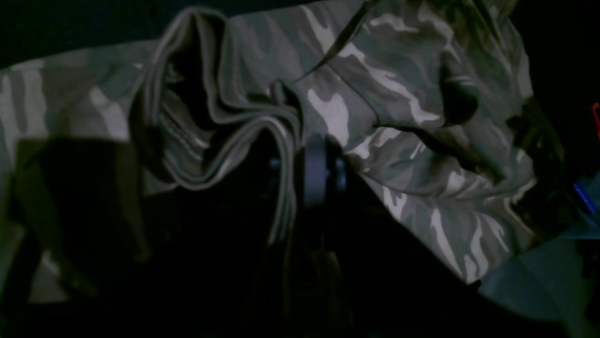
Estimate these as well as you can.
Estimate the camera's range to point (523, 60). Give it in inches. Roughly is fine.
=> Somewhere near 10 inches.
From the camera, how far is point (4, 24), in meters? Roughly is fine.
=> The camera is 0.12 meters from point (4, 24).
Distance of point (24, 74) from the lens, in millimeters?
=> Maybe 120 millimeters.
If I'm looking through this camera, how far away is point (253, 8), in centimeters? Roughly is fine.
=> It's roughly 16 centimeters from the lens.
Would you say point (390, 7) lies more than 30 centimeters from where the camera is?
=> No.
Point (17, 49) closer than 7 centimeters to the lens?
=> No.
